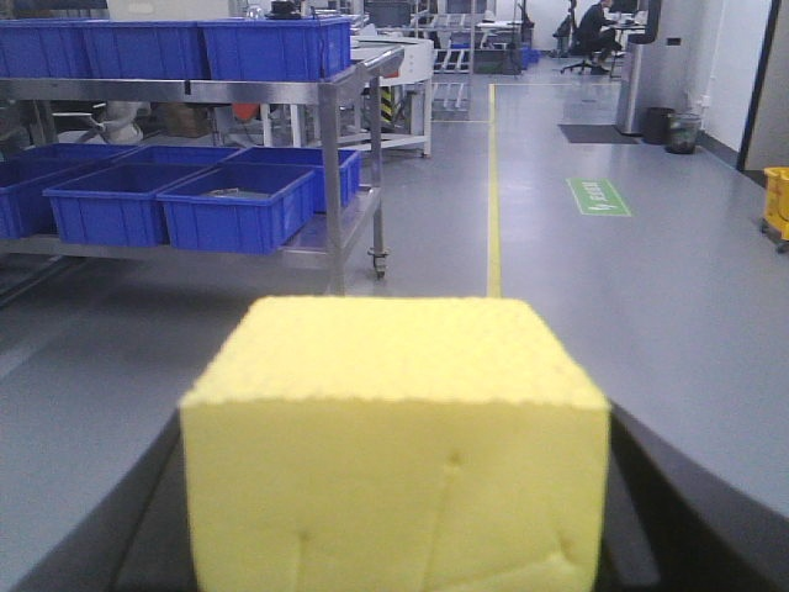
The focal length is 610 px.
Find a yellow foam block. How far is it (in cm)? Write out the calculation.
Position in the image: (395, 358)
Endpoints: (181, 444), (609, 444)
Span in the image = 609 − 181 = 428 px
True span ≈ 5.2 cm
Distance = focal length × true span / span in the image = 610 × 5.2 / 428 = 7.4 cm
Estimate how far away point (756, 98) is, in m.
3.747
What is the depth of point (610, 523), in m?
0.086
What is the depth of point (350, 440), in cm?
7.1
